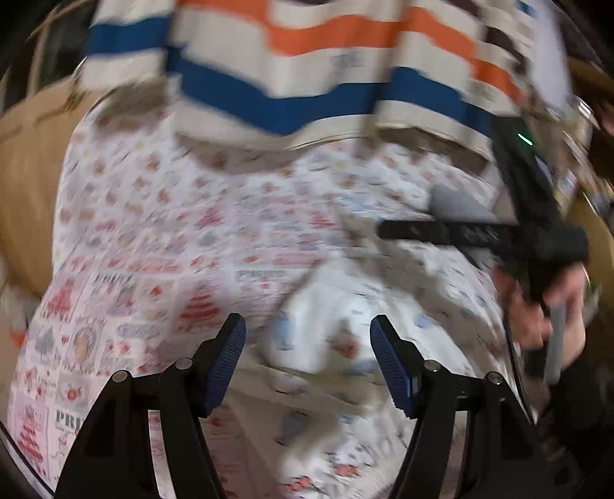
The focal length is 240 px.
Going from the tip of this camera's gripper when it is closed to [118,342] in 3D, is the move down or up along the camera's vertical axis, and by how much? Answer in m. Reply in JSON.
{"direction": "down", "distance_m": 0.052}

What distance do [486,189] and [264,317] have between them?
2.488 ft

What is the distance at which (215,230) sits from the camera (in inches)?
13.44

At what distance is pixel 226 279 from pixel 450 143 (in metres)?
0.637

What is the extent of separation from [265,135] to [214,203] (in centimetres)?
17.2

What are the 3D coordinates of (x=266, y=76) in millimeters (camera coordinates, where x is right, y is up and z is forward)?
(-53, 247, 255)

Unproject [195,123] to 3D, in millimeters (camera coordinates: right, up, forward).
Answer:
(-152, 185, 266)

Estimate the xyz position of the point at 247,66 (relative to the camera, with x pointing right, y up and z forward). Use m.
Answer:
(-0.076, 0.249, 0.231)

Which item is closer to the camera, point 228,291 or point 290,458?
point 290,458

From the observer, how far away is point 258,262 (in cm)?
30.5

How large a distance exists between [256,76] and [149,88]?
0.661 ft

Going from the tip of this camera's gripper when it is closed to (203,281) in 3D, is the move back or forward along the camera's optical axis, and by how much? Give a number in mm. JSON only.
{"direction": "forward", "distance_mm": 130}

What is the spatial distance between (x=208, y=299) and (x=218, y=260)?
0.066m

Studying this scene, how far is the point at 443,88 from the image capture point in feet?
0.978

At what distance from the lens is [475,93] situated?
0.350m

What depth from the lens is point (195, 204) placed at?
1.304 feet

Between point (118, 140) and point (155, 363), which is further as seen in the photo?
point (118, 140)

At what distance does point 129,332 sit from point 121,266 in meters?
0.110

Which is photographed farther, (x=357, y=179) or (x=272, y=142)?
(x=357, y=179)

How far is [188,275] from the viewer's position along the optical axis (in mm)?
264

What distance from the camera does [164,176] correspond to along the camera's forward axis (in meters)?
0.363

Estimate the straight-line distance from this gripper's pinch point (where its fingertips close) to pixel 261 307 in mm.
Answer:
130

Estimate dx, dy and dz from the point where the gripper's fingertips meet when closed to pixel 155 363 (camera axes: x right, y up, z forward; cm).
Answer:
(-13.8, -6.4, 3.8)

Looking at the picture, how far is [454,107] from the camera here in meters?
0.320

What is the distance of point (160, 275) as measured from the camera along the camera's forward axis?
0.253m

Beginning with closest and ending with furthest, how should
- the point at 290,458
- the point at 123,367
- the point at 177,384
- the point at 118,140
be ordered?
the point at 177,384 < the point at 290,458 < the point at 123,367 < the point at 118,140

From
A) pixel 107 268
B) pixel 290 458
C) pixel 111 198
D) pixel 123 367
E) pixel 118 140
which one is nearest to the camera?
pixel 290 458
